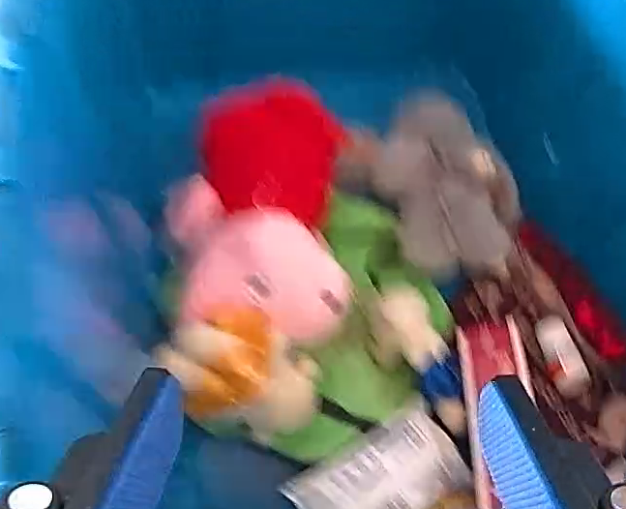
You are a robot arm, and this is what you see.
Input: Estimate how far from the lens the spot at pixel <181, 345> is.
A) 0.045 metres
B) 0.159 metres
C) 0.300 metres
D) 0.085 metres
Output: C
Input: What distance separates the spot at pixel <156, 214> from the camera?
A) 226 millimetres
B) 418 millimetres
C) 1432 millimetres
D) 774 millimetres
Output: B
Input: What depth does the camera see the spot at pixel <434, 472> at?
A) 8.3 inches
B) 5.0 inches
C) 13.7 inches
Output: C
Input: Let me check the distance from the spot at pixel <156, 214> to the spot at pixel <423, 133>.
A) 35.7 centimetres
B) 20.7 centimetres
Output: B
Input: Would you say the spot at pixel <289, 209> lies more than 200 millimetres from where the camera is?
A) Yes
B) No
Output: A
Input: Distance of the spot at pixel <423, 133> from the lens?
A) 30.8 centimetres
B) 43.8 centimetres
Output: B
